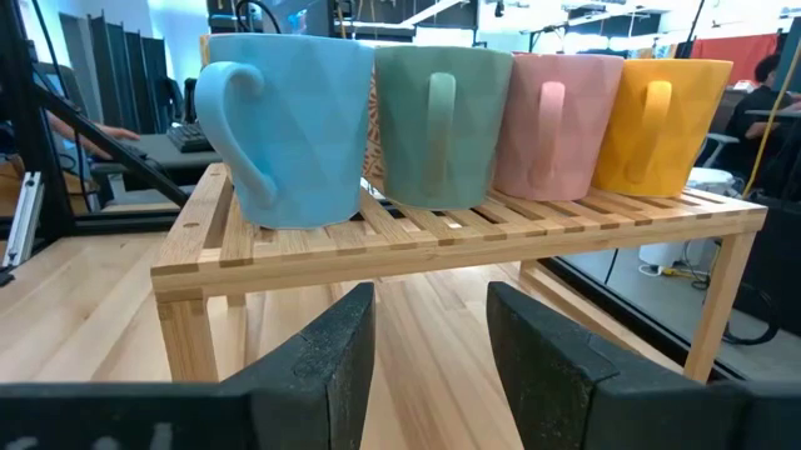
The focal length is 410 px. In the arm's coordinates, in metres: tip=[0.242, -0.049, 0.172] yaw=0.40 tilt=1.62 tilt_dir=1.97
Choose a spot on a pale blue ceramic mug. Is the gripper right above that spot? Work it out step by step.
Pale blue ceramic mug: pixel (294, 125)
Going straight down, the gripper lands: below the image
Gap right in the image ≈ -0.062 m
Gap up in the image ≈ 0.112 m
Image right, in the arm's axes = (cos(yaw), sin(yaw)) = (cos(0.40), sin(0.40)) = (0.921, 0.389)
Image up, in the arm's axes = (-sin(yaw), cos(yaw)) = (-0.389, 0.921)
Move = gap right × image right + gap up × image up = -0.062 × (0.921, 0.389) + 0.112 × (-0.389, 0.921) = (-0.101, 0.079) m
New position = tip + move = (0.242, -0.049) + (-0.101, 0.079) = (0.141, 0.030) m
Length of the move = √((-0.101)² + 0.079²) = 0.128 m
Lined up (within 0.02 m)? 0.128 ≥ 0.02, so no
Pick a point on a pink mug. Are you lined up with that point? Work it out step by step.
Pink mug: pixel (558, 125)
Going straight down, the gripper lands: below the image
Gap right in the image ≈ 0.093 m
Gap up in the image ≈ 0.168 m
Image right, in the arm's axes = (cos(yaw), sin(yaw)) = (cos(0.40), sin(0.40)) = (0.921, 0.389)
Image up, in the arm's axes = (-sin(yaw), cos(yaw)) = (-0.389, 0.921)
Move = gap right × image right + gap up × image up = 0.093 × (0.921, 0.389) + 0.168 × (-0.389, 0.921) = (0.020, 0.191) m
New position = tip + move = (0.242, -0.049) + (0.020, 0.191) = (0.262, 0.142) m
Length of the move = √(0.020² + 0.191²) = 0.192 m
Lined up (within 0.02 m)? 0.192 ≥ 0.02, so no
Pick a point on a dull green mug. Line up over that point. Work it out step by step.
Dull green mug: pixel (437, 119)
Going straight down, the gripper lands: below the image
Gap right in the image ≈ 0.011 m
Gap up in the image ≈ 0.137 m
Image right, in the arm's axes = (cos(yaw), sin(yaw)) = (cos(0.40), sin(0.40)) = (0.921, 0.389)
Image up, in the arm's axes = (-sin(yaw), cos(yaw)) = (-0.389, 0.921)
Move = gap right × image right + gap up × image up = 0.011 × (0.921, 0.389) + 0.137 × (-0.389, 0.921) = (-0.043, 0.130) m
New position = tip + move = (0.242, -0.049) + (-0.043, 0.130) = (0.199, 0.081) m
Length of the move = √((-0.043)² + 0.130²) = 0.137 m
Lined up to begin with (within 0.02 m)? 0.137 ≥ 0.02, so no
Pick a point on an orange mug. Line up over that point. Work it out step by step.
Orange mug: pixel (657, 113)
Going straight down, the gripper lands: below the image
Gap right in the image ≈ 0.163 m
Gap up in the image ≈ 0.181 m
Image right, in the arm's axes = (cos(yaw), sin(yaw)) = (cos(0.40), sin(0.40)) = (0.921, 0.389)
Image up, in the arm's axes = (-sin(yaw), cos(yaw)) = (-0.389, 0.921)
Move = gap right × image right + gap up × image up = 0.163 × (0.921, 0.389) + 0.181 × (-0.389, 0.921) = (0.080, 0.230) m
New position = tip + move = (0.242, -0.049) + (0.080, 0.230) = (0.322, 0.181) m
Length of the move = √(0.080² + 0.230²) = 0.244 m
Lined up to begin with (within 0.02 m)? 0.244 ≥ 0.02, so no
